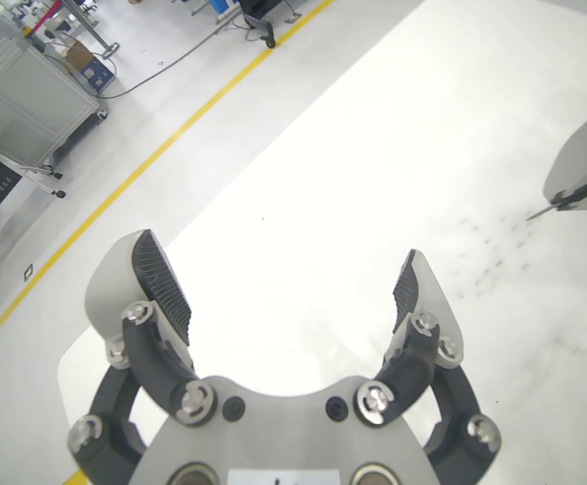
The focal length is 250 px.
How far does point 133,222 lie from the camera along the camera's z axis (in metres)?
1.594

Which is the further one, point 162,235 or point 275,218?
point 162,235

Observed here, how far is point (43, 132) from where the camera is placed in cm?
214.4

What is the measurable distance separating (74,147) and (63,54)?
118.4 cm

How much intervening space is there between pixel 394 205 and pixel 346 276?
0.342ft

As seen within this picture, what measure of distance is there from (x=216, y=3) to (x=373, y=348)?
10.967ft

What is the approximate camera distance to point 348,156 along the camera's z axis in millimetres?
340

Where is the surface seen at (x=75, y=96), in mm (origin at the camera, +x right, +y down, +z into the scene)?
(-2097, -1404, 2154)

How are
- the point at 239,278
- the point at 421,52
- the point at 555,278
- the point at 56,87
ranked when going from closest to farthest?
the point at 555,278
the point at 239,278
the point at 421,52
the point at 56,87

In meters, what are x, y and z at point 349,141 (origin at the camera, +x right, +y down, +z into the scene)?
(0.080, -0.145, 0.348)

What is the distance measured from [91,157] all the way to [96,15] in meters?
5.037

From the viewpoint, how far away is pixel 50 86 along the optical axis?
6.516ft

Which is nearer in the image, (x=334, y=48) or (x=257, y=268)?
(x=257, y=268)

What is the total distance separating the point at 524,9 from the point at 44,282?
269.1 cm

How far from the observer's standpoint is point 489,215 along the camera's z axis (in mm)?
257

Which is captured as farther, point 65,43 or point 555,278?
point 65,43

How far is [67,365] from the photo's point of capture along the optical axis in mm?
362

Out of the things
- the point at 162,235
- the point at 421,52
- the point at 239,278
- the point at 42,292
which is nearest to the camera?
the point at 239,278

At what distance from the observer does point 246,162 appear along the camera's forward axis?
1436 mm

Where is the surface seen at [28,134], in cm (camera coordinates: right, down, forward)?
(-250.8, -102.3, 207.0)

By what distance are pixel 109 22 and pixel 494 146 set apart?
20.644 ft

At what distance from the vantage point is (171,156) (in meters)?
1.713

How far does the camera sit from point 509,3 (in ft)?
1.146
